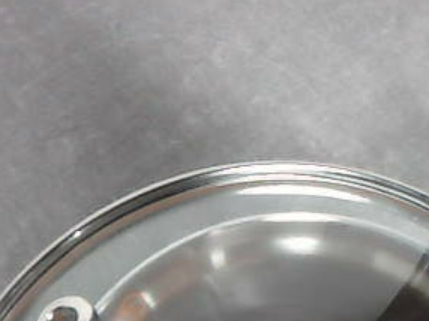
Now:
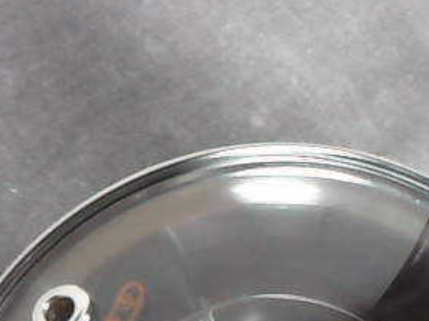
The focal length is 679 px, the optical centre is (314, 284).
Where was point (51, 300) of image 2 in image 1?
moved
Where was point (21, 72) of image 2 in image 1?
[80, 142]
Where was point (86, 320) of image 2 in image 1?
moved
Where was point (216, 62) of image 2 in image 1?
[245, 130]
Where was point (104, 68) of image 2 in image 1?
[149, 137]
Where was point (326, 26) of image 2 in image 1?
[340, 97]
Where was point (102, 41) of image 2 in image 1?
[148, 114]
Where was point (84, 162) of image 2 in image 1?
hidden
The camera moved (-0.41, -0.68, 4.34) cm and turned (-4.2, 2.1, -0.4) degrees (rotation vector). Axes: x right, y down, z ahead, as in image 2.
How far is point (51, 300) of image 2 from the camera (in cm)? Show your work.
Match in image 1: it moved, so can't triangulate
Estimated depth ≈ 15.8 cm
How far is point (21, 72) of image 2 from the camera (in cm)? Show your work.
Match in image 1: (80, 142)
Lens distortion: small
With the camera's turn undone = (80, 142) rotated by (4.2, -2.1, 0.4) degrees = (48, 85)
Disparity in x = 48 - 21 = 27 px
Pixels from centre = 48 - 314 = -266 px
Depth = (focal length × move right - pixels from centre × move ahead) / disparity = (679 × (-0.41) - (-266) × 4.34) / 27 = (-278.39 - (-1154.44)) / 27 = 876.05 / 27 = 32.4 cm
